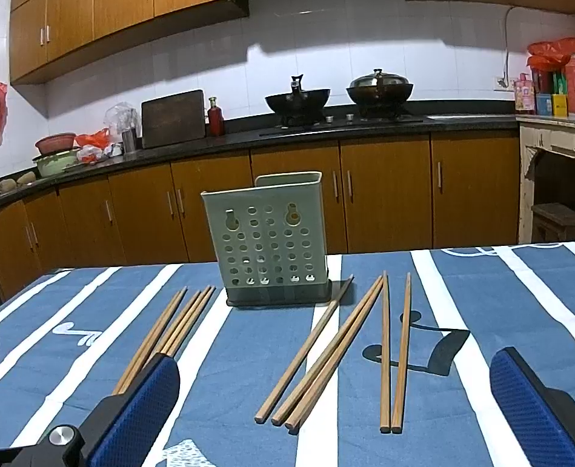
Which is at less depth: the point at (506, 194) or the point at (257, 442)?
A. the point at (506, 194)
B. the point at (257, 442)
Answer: B.
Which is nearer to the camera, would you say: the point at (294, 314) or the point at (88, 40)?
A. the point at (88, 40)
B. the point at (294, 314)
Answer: B.
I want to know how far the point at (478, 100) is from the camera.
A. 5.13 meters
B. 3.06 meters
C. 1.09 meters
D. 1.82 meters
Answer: D.
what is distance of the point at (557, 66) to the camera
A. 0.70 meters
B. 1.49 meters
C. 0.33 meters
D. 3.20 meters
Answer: B.
